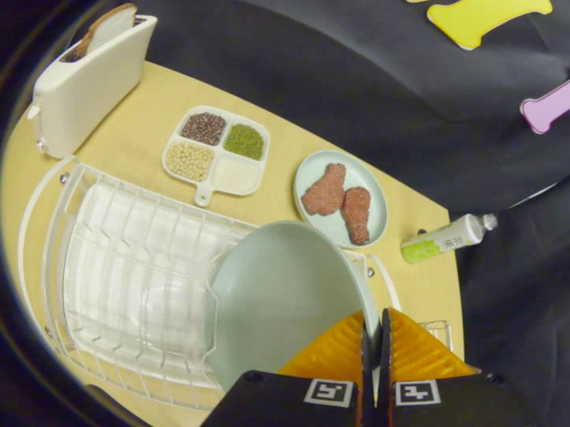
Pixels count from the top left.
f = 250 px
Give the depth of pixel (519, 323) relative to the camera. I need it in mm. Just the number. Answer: 524
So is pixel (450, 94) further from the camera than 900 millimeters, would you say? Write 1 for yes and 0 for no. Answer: 0
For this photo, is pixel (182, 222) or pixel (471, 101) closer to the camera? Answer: pixel (182, 222)
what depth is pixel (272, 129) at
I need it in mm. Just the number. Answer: 509
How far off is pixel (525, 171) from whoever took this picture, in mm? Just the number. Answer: 529
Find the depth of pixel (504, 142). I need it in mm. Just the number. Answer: 478
